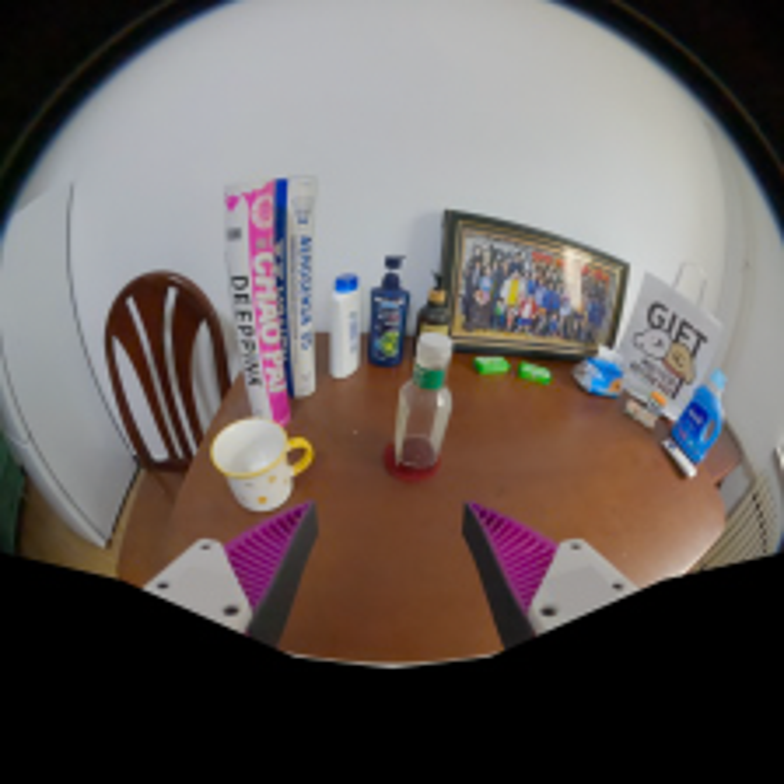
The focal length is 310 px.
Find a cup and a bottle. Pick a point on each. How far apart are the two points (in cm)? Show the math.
Cup: pixel (250, 453), depth ≈ 38.8 cm
Bottle: pixel (425, 400), depth ≈ 35.7 cm
Gap across the image ≈ 24.9 cm
Depth gap = 38.8 - 35.7 = 3.1 cm
Straight-line distance = √(gap across the image² + depth gap²) = √(24.9² + 3.1²) = 25.1 cm
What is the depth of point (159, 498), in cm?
65.7
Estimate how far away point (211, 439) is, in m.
0.447
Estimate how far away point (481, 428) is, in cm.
53.3
